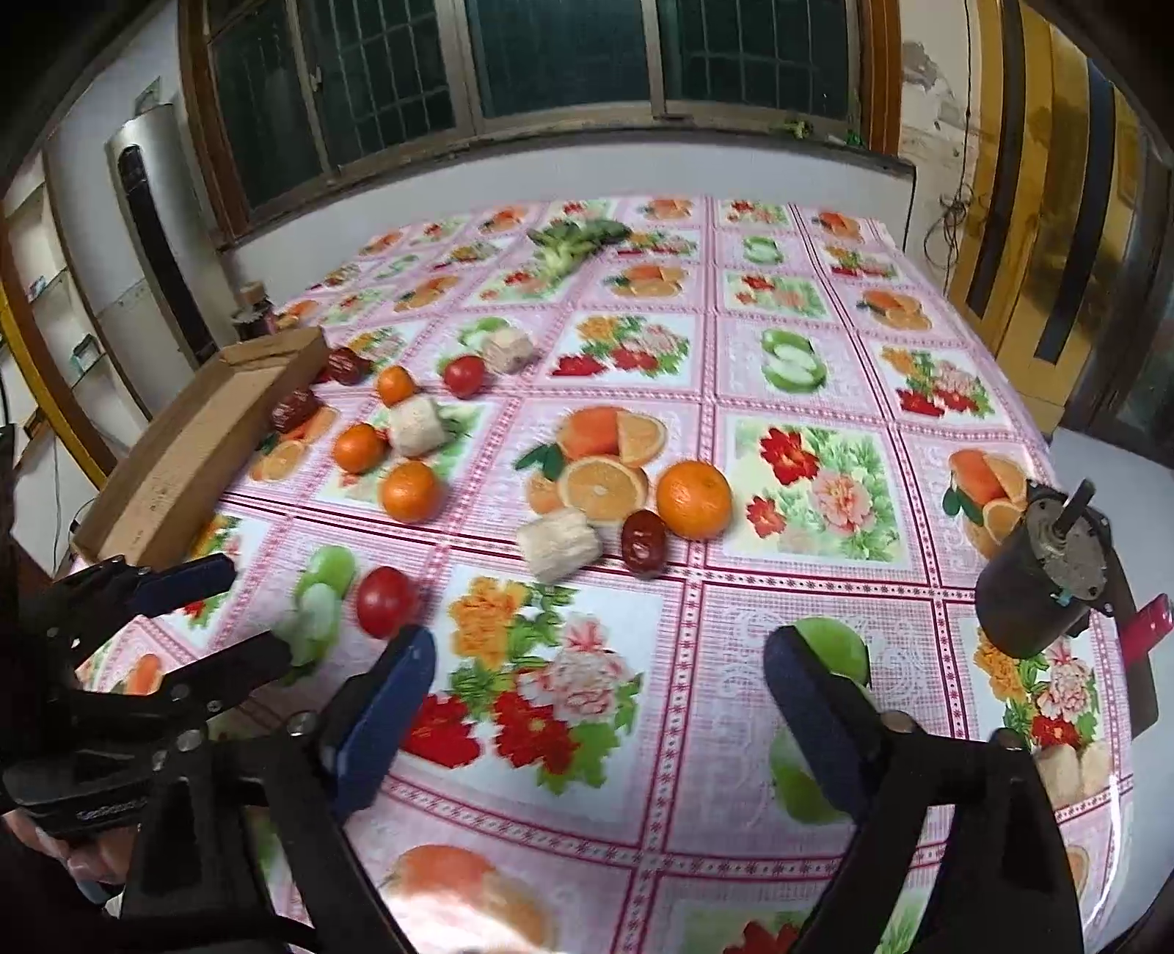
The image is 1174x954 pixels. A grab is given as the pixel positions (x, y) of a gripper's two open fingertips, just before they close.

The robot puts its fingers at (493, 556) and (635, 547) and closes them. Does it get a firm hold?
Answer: No

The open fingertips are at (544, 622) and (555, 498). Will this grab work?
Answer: Yes

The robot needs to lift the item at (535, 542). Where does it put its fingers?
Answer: [[534, 506], [580, 614]]

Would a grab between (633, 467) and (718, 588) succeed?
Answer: Yes

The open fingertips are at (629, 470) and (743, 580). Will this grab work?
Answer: Yes

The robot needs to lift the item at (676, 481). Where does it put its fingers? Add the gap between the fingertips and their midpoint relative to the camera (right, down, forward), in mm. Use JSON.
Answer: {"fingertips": [[603, 498], [762, 547]], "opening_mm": 79, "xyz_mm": [38, 8, 207]}

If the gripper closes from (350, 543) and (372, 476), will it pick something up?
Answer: No

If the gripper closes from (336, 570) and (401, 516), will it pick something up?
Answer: No

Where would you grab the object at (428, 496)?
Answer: [[374, 552], [452, 456]]

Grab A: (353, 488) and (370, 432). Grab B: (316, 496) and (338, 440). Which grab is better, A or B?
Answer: A

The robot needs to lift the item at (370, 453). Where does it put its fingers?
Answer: [[337, 498], [390, 423]]

